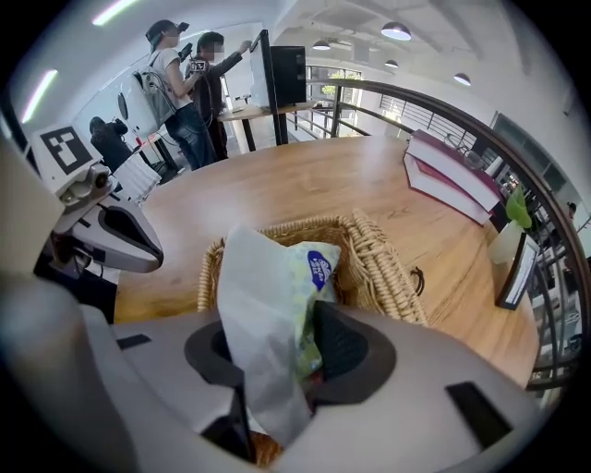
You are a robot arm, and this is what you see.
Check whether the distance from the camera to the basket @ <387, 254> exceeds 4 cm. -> yes
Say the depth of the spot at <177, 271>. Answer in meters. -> approximately 0.19 m
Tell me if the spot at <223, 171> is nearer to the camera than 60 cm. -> yes
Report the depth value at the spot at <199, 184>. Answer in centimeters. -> approximately 31 cm
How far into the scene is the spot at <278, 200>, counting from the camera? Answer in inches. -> approximately 10 in
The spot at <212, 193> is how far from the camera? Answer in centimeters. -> approximately 28 cm
